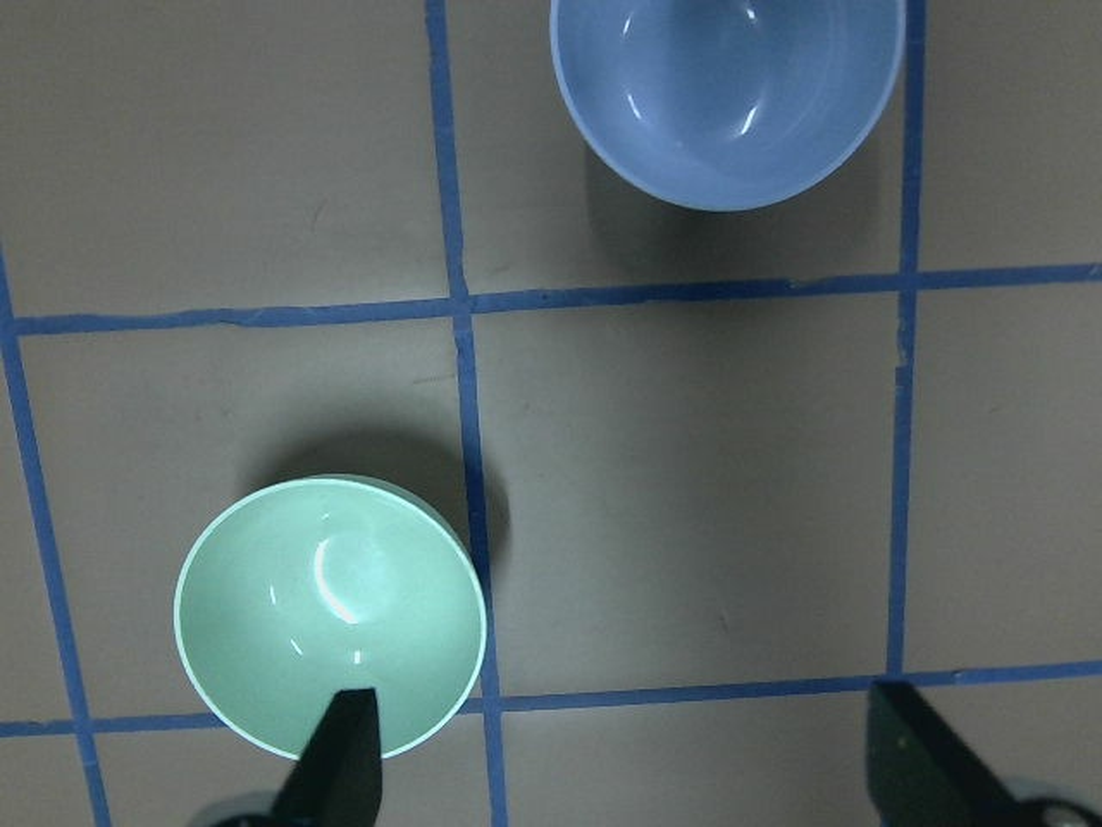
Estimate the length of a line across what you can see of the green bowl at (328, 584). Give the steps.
Real span ~ 15.1 cm
Opposite edges: (174, 619), (484, 613)
Apparent span = sqrt((484 - 174)**2 + (619 - 613)**2) = 310 px
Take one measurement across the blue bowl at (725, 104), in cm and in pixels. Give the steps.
Real span ~ 13.7 cm
Opposite edges: (567, 105), (885, 105)
Apparent span = 885 - 567 = 318 px
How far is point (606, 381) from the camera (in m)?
0.447
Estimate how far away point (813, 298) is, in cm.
43.8
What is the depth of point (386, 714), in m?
0.433
